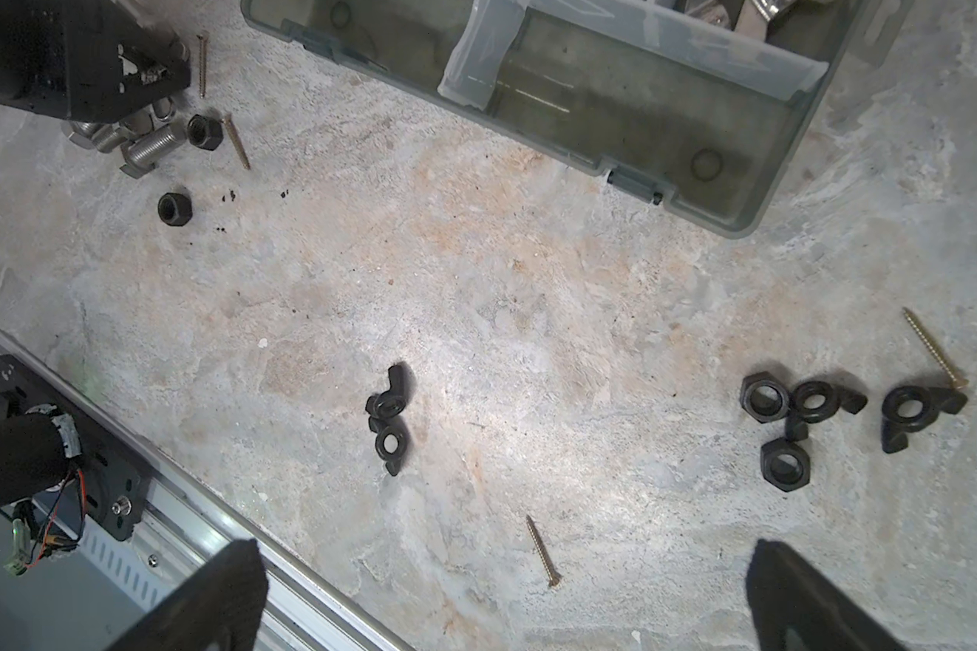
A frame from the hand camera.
If x-coordinates increased from the right edge toward the left edge, would the thin screw @ (958, 383) have a higher x-coordinate than the small black nut @ (174, 207)?
[1] no
[2] yes
1
Of the two upright gridlines in a rule-of-thirds overlay, which one, left or right, is more distant from the thin screw @ (958, 383)?
[1] right
[2] left
2
Before grasping, the arm should get the small black nut @ (174, 207) into the image centre. Should the camera yaw left or right?
[1] right
[2] left
2
